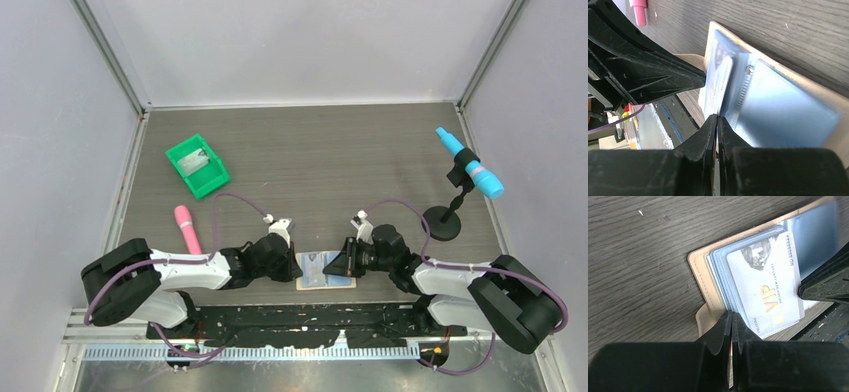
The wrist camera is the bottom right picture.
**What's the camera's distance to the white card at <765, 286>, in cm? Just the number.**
14.2

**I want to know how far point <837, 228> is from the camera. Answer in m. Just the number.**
0.194

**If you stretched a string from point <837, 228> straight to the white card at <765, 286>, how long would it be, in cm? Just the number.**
13.5

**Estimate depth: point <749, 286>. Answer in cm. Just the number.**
14.0

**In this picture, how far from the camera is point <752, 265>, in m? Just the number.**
0.134

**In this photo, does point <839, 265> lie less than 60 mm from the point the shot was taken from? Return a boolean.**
False

